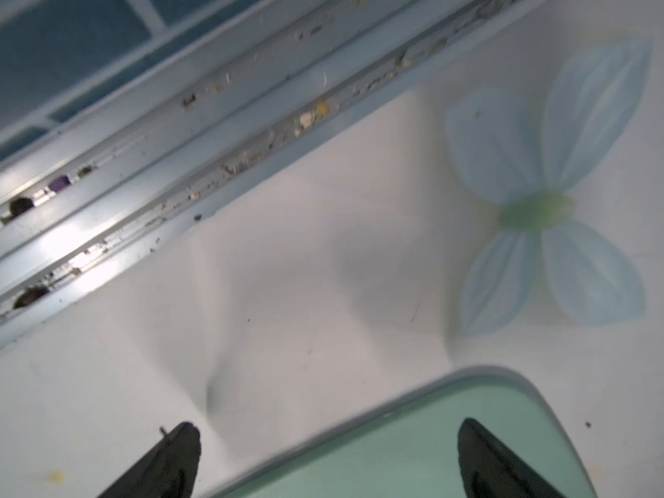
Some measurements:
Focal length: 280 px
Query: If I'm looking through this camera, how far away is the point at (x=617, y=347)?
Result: 128 millimeters.
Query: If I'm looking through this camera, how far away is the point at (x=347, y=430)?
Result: 116 millimeters.
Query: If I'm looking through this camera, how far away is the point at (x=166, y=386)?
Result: 103 millimeters.
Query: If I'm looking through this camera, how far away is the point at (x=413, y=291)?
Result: 113 millimeters.
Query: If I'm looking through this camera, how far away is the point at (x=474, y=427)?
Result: 88 millimeters.
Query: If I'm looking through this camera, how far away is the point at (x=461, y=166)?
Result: 109 millimeters.
